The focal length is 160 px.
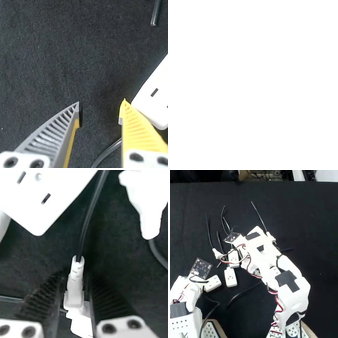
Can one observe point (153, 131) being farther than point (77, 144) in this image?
No

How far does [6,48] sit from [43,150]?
11.5 centimetres

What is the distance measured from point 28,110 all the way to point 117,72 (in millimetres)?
83

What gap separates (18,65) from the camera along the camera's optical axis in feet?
0.483

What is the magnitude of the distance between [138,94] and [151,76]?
0.043 ft

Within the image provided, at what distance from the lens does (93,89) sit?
114 mm

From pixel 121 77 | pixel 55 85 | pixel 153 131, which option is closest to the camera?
pixel 153 131

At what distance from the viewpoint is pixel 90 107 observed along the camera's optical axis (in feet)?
0.376

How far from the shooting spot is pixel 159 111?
8.7cm

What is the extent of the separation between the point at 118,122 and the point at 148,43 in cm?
5.5

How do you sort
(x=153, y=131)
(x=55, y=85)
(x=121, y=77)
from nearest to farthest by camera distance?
(x=153, y=131)
(x=121, y=77)
(x=55, y=85)

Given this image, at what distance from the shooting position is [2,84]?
6.09 inches

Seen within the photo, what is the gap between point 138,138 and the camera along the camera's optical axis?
80mm

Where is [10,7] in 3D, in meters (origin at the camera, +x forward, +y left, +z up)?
(0.157, 0.071, 0.074)

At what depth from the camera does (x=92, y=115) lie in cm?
11.4

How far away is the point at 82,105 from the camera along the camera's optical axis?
0.380 feet

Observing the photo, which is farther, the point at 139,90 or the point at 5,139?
the point at 5,139

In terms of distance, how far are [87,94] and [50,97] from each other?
3.3 centimetres

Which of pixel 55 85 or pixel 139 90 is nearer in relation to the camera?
pixel 139 90

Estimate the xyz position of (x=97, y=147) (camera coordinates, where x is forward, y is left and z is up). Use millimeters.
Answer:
(110, -10, -45)

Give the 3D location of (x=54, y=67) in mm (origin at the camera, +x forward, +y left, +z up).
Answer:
(130, 24, 14)

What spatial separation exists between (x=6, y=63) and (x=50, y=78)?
0.174 feet

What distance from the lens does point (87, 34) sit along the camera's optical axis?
119mm
